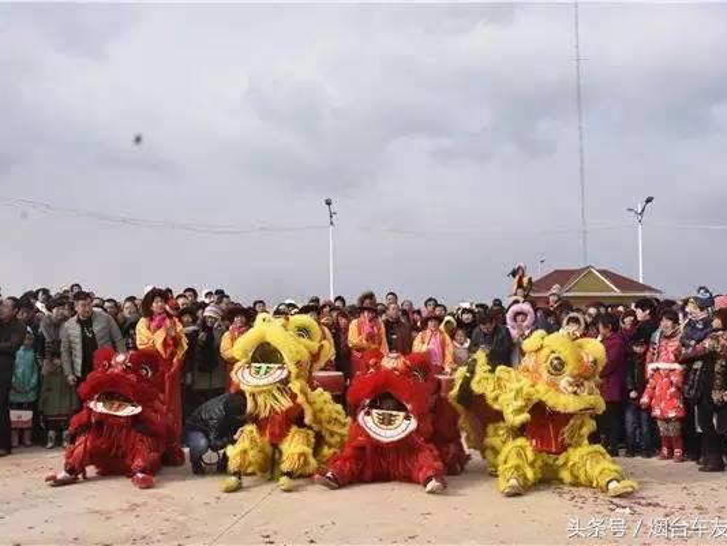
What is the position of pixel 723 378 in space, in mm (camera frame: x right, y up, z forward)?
(3185, -936, 7052)

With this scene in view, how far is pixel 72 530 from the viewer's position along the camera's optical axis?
5.38 m

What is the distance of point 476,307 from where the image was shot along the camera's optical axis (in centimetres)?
1075

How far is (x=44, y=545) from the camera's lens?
16.8 feet

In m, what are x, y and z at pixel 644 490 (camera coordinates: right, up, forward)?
(2.27, -1.76, 6.44)

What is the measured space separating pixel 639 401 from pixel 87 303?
5808mm

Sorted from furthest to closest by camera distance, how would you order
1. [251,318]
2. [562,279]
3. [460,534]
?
[562,279], [251,318], [460,534]

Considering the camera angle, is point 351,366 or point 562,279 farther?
point 562,279

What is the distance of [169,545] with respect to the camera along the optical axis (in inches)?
200

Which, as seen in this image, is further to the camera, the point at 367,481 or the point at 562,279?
the point at 562,279

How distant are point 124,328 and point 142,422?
2.54 m

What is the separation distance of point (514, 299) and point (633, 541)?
5.61 m

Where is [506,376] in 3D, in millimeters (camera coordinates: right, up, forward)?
(1197, -861, 6643)

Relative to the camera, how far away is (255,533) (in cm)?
532

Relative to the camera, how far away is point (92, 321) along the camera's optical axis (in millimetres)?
8281

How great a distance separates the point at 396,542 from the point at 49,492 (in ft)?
9.96

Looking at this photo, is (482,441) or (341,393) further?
(341,393)

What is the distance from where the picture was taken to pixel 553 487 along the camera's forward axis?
254 inches

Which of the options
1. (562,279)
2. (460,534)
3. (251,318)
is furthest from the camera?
(562,279)

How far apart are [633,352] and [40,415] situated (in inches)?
253

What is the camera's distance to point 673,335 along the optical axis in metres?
7.85

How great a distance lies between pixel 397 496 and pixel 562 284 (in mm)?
25370

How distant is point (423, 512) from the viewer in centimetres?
575
